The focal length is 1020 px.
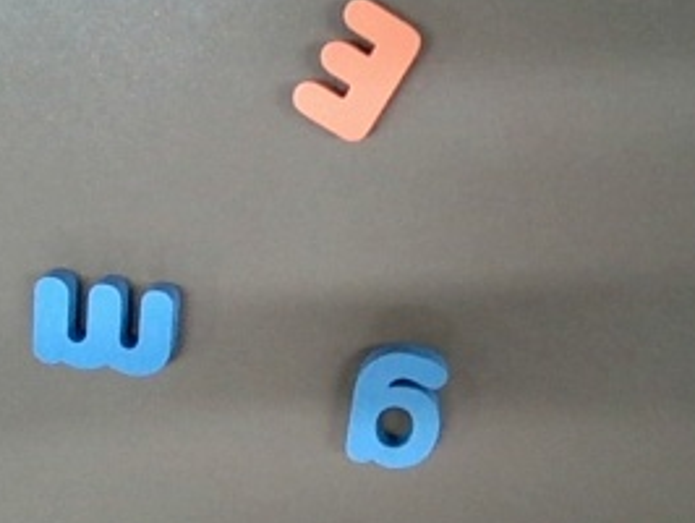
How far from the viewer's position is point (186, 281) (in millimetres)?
227

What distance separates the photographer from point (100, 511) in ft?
0.80

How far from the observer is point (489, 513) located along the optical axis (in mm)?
239

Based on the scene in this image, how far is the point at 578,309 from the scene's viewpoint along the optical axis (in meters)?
0.22

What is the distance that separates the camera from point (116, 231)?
224 millimetres

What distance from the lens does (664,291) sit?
22.2 cm

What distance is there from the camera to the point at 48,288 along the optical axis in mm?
225
